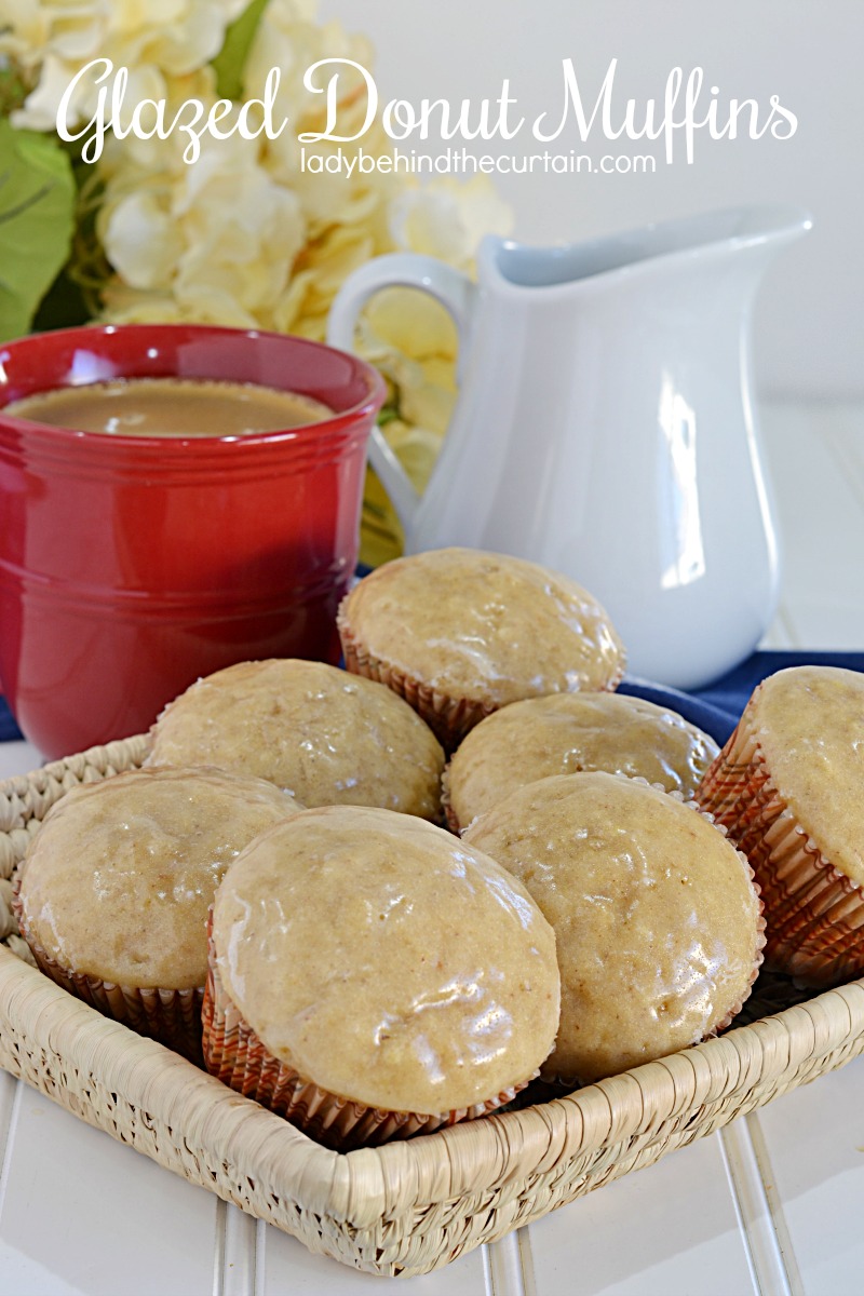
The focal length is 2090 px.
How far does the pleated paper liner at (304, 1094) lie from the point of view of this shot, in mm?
401
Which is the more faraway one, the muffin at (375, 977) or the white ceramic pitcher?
white ceramic pitcher
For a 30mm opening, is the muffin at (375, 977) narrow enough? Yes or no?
no
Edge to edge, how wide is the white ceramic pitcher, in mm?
133
